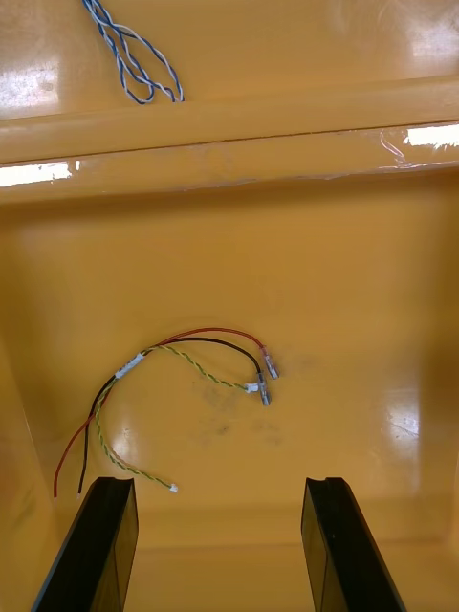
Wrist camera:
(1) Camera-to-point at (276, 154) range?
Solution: 0.143 m
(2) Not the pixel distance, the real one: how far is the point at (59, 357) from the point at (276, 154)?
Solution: 0.186 m
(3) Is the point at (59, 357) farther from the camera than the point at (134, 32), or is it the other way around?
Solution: the point at (59, 357)
